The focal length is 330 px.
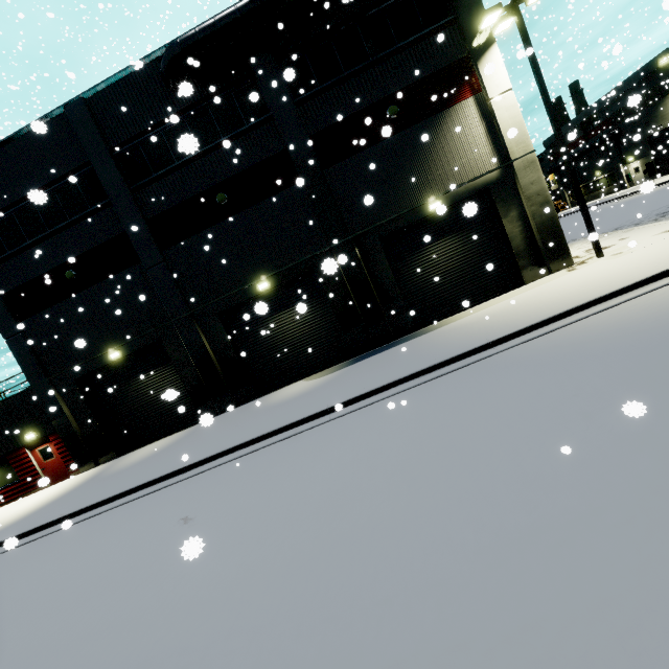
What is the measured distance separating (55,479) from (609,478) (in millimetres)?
22882

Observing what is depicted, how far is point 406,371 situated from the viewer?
989 cm

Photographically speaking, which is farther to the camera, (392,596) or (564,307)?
(564,307)

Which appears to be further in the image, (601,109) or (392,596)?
(601,109)

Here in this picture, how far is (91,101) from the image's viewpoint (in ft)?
46.9

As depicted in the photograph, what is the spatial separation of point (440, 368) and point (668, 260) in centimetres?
703

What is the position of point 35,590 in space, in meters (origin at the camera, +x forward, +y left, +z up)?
(7.48, 6.70, -5.72)

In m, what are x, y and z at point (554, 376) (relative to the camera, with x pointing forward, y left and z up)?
(6.60, -4.34, -0.84)

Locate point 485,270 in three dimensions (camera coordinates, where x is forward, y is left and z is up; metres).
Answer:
(14.69, -6.63, 2.82)

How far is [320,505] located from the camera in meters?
5.87

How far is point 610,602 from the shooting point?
2.78 metres

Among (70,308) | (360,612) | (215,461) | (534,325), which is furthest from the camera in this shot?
(70,308)

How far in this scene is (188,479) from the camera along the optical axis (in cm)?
1005

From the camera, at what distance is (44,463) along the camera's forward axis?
17203 millimetres

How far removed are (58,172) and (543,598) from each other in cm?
2076

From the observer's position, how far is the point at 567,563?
10.5ft

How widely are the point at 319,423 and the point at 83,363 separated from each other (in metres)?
13.1

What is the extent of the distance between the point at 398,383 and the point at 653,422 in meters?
5.78

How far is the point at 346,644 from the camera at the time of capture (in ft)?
11.1

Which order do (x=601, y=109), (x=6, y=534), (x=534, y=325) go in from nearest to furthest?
(x=534, y=325)
(x=6, y=534)
(x=601, y=109)

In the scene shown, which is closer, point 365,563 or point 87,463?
point 365,563

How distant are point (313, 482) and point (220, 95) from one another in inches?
608

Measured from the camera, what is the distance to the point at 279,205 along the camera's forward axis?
1448 centimetres
